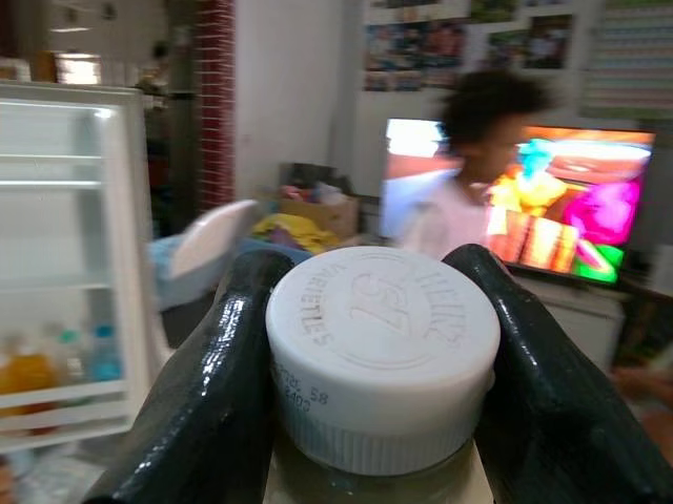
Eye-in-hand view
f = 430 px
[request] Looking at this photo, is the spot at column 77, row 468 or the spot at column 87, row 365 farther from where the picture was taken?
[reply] the spot at column 77, row 468
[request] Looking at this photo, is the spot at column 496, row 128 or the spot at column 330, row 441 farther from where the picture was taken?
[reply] the spot at column 496, row 128
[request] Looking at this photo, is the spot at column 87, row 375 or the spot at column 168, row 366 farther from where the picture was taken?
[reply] the spot at column 87, row 375
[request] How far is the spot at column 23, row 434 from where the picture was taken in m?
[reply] 0.834 m
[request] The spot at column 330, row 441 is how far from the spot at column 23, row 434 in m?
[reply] 1.043 m
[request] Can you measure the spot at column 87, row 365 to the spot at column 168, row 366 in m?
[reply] 0.961 m
